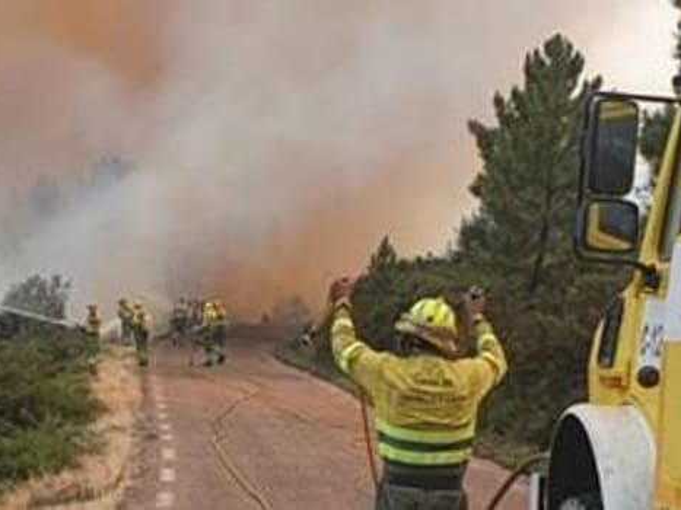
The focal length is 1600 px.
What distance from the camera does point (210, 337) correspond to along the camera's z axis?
35.5 m

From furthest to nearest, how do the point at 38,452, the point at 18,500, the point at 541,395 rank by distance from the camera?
1. the point at 541,395
2. the point at 38,452
3. the point at 18,500

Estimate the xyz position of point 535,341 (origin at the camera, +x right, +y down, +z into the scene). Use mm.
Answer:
(2479, 1101, 20368)

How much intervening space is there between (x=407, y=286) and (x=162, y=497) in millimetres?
17831

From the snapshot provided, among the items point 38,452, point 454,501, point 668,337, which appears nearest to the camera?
point 668,337

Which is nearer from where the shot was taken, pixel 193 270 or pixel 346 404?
pixel 346 404

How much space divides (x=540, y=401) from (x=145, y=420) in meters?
4.92

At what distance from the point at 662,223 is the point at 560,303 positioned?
16448mm

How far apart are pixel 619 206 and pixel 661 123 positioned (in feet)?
14.9

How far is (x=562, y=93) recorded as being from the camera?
1076 inches

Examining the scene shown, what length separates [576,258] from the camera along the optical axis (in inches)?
209

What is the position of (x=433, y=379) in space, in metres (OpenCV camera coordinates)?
(0.35, 0.47, 6.09)

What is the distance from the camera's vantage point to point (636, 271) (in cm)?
533

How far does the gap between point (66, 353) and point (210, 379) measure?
3.87m

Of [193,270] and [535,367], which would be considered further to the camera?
[193,270]

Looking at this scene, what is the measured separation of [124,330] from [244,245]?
23518 millimetres

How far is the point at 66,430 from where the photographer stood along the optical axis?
17349mm

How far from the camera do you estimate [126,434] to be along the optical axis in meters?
17.5

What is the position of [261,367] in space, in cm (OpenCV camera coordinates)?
(-169, 243, 3441)

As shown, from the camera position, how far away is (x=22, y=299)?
53854 millimetres

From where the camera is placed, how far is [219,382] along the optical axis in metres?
27.3

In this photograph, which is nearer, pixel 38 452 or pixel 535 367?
pixel 38 452

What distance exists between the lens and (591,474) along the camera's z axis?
5425 millimetres
